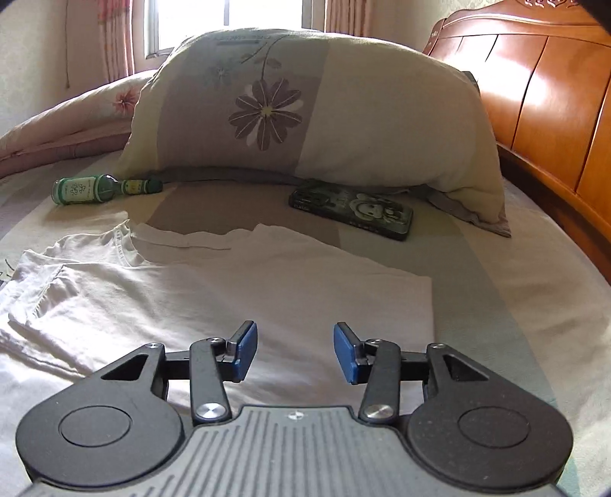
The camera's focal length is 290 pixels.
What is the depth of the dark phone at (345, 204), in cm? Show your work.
Real size ≈ 16.3 cm
Opposite edges: (295, 188), (411, 225)
Size in pixels = √((411 - 295)² + (225 - 188)²) = 122 px
Depth = focal length · real size / size in pixels = 290 · 16.3 / 122 = 38.7 cm
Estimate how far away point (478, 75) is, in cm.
66.5
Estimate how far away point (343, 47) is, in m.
0.35
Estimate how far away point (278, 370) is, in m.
0.18
